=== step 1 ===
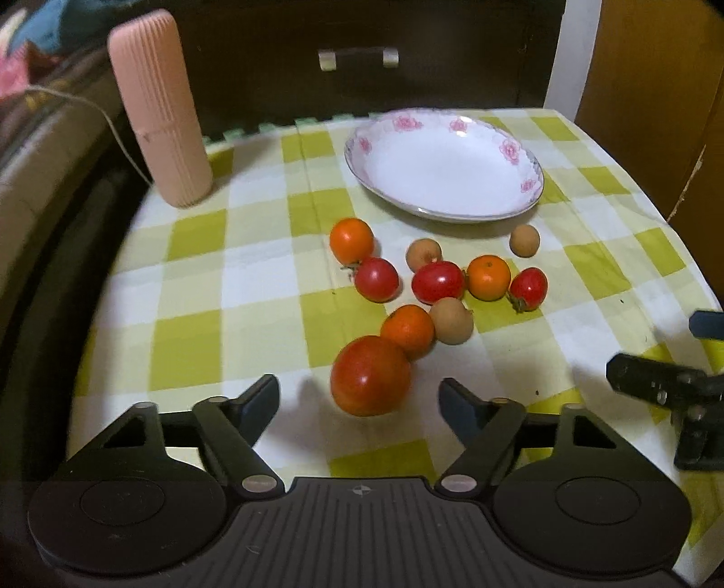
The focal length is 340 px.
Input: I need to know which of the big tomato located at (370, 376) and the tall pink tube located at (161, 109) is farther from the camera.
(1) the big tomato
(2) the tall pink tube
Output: (2) the tall pink tube
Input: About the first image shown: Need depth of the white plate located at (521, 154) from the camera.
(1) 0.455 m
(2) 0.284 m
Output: (2) 0.284 m
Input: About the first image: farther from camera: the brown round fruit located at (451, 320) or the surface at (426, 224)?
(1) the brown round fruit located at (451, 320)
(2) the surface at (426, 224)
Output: (2) the surface at (426, 224)
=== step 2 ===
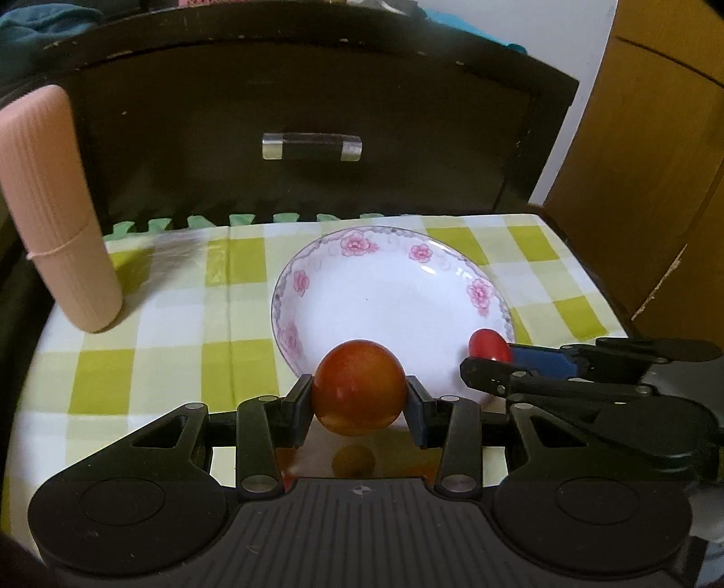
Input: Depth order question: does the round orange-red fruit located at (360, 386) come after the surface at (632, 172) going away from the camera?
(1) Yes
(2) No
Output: (2) No
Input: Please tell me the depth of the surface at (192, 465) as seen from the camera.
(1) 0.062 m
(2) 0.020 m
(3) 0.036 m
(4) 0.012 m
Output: (1) 0.062 m
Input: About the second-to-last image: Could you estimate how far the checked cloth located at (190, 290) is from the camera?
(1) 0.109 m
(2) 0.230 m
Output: (2) 0.230 m
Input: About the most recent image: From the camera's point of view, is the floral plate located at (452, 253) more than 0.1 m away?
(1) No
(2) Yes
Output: (2) Yes
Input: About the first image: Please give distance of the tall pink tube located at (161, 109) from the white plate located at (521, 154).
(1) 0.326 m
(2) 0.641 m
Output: (1) 0.326 m
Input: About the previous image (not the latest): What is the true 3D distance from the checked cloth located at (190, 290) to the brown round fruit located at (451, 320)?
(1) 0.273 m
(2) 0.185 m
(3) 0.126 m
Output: (2) 0.185 m
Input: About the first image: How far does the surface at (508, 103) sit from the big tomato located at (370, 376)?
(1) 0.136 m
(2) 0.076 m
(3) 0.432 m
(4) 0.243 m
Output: (3) 0.432 m
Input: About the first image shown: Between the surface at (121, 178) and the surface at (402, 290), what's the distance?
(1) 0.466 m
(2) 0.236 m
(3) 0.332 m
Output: (3) 0.332 m
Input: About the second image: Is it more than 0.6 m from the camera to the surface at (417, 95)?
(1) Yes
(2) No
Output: (2) No
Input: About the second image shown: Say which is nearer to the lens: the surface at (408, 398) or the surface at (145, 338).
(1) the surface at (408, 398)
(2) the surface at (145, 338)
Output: (1) the surface at (408, 398)
